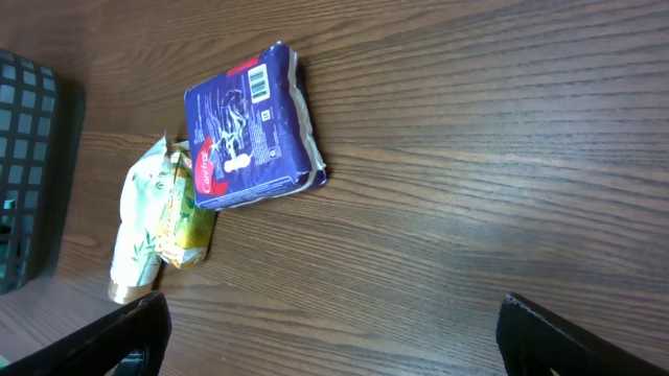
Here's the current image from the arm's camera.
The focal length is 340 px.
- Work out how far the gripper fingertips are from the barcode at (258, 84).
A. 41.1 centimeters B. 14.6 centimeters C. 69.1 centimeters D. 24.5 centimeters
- D
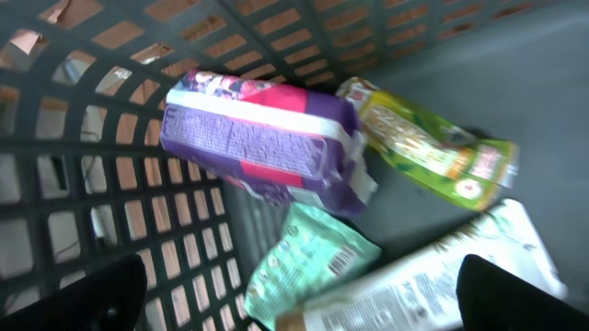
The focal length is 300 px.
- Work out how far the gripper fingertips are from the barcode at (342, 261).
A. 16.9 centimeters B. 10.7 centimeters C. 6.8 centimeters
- A
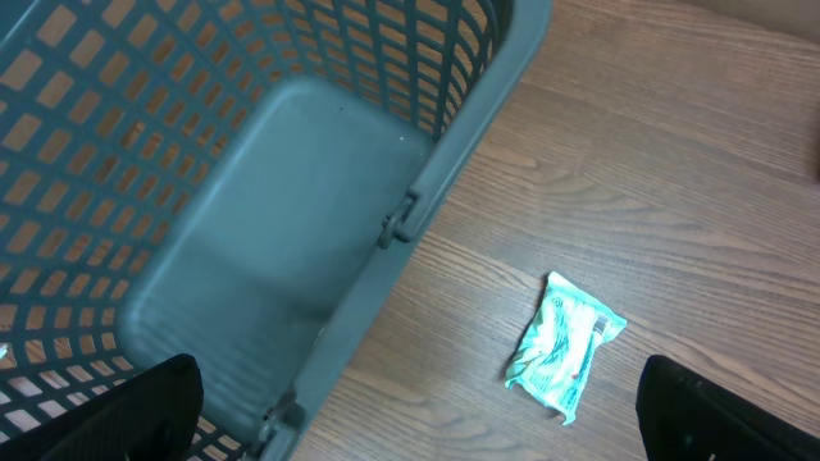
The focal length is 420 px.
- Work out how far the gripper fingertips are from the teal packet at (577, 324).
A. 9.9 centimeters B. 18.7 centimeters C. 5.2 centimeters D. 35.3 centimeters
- D
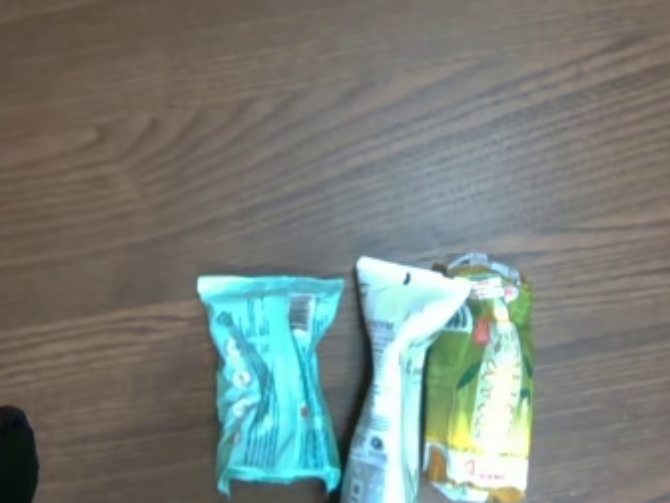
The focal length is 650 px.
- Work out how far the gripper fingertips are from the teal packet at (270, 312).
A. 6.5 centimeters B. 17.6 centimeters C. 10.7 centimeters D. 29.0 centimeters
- D
